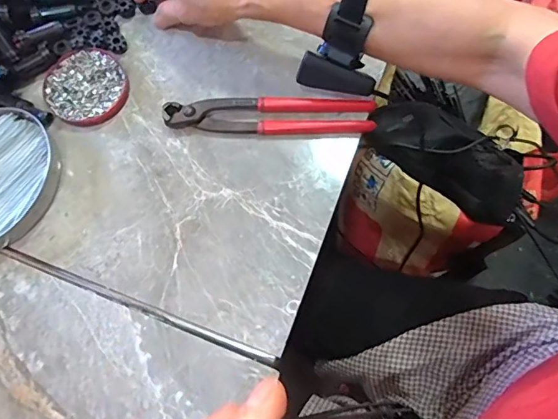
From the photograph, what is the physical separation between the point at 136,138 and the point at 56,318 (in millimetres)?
179

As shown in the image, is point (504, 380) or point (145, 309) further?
point (504, 380)

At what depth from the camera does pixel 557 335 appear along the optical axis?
471mm

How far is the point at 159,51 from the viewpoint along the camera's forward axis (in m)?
0.461

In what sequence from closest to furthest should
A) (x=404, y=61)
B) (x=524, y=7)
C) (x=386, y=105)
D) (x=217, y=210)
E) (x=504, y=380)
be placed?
(x=524, y=7) < (x=404, y=61) < (x=217, y=210) < (x=504, y=380) < (x=386, y=105)

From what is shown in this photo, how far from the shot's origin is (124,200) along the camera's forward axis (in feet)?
1.343

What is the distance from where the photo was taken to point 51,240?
0.400 metres

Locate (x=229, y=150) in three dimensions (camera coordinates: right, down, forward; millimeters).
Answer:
(-48, -56, 424)

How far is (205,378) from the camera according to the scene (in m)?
0.363

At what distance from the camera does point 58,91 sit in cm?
43.5

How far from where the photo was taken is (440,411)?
0.496 metres

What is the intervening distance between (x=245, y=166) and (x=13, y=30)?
26.7 centimetres

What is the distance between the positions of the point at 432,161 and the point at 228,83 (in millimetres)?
323

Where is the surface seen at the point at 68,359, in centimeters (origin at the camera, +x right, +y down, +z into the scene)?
(-17.7, 12.6, 36.8)

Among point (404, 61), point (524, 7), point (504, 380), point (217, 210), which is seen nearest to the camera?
point (524, 7)

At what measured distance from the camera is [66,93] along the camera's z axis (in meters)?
0.435

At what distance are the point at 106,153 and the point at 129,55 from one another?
110mm

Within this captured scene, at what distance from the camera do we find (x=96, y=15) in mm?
462

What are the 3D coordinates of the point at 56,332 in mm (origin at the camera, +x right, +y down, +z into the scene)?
(-190, 105, 375)

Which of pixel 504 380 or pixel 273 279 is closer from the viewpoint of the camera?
pixel 273 279

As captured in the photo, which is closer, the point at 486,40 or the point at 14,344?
the point at 486,40

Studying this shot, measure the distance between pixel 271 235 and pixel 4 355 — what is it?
24.7 cm

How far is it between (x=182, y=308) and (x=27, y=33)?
12.36 inches
